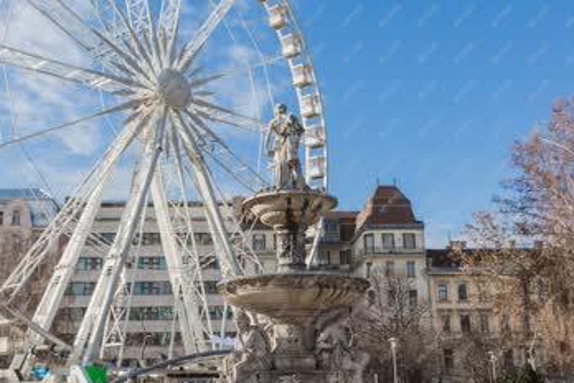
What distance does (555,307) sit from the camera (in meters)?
20.4

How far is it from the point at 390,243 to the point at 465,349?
62.9ft

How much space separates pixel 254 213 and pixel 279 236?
714mm

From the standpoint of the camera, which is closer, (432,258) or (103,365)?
(103,365)

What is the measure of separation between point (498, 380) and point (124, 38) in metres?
30.0

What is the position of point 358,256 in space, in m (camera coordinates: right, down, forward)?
(6.62, 6.03, 74.76)

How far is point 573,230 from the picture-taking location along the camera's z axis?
2316cm

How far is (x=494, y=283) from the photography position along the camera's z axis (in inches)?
1118

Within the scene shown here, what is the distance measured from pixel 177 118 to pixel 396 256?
156 feet

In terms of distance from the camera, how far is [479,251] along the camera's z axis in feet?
90.0

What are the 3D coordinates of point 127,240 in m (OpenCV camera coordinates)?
(-5.00, 1.53, 24.81)

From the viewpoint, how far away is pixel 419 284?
71.5 metres

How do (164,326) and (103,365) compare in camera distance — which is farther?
(164,326)

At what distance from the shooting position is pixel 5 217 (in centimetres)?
7511

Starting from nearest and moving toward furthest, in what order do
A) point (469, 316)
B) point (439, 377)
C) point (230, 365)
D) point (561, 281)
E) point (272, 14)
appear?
point (230, 365) → point (561, 281) → point (272, 14) → point (439, 377) → point (469, 316)

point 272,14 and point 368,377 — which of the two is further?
point 368,377

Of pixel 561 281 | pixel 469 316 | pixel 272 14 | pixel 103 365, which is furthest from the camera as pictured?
pixel 469 316

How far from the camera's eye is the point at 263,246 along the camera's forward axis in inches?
2992

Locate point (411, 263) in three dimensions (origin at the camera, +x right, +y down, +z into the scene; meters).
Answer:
(11.10, 6.40, 72.32)

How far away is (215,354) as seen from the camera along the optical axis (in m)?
29.8

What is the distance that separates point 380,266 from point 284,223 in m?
55.8

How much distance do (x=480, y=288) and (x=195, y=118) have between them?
41.8ft

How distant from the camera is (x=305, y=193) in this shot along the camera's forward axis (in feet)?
51.7
